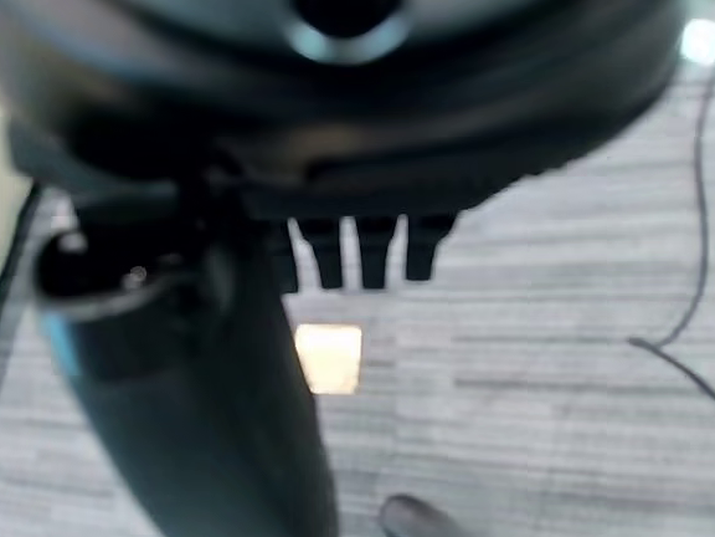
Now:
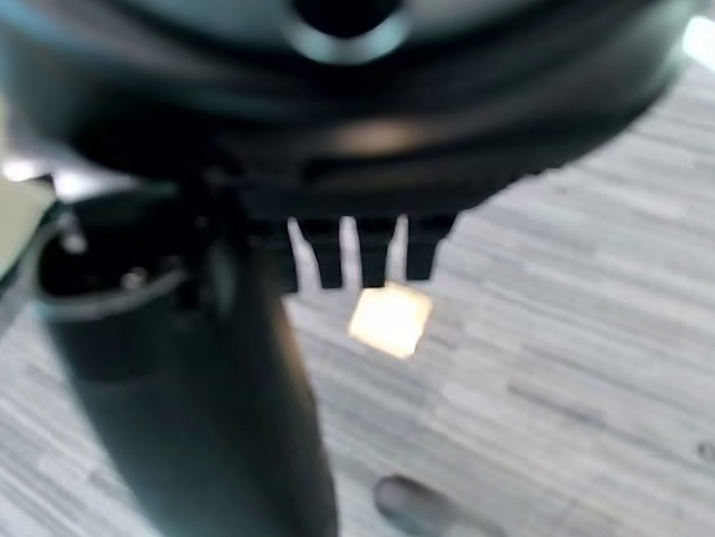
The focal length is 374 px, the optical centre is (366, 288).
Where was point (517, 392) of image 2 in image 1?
[464, 383]
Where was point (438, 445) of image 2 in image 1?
[412, 465]
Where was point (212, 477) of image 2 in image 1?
on the gripper
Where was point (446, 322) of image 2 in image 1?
[379, 342]
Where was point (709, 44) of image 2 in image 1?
hidden
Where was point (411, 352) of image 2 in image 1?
[356, 384]
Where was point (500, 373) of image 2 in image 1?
[444, 371]
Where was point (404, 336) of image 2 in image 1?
[345, 371]
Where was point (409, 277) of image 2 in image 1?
on the gripper
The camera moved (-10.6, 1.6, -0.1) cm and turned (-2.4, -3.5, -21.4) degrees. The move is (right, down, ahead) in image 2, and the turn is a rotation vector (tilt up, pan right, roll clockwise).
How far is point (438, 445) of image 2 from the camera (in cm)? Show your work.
Match in image 1: (412, 465)
Lens distortion: small
Corrected for the turn = (412, 465) rotated by (2.4, 3.5, 21.4) degrees = (370, 456)
Parallax in x = 370 − 438 = -68 px
Pixels from centre = 370 − 366 = 4 px
Depth = (focal length × move right − pixels from centre × move ahead) / parallax = (374 × (-10.6) − 4 × (-0.1)) / (-68) = (-3964.4 − (-0.4)) / (-68) = -3964 / (-68) = 58.3 cm
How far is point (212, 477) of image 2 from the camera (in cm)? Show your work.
Match in image 1: it moves with the camera, so can't triangulate
Depth ≈ 8.8 cm
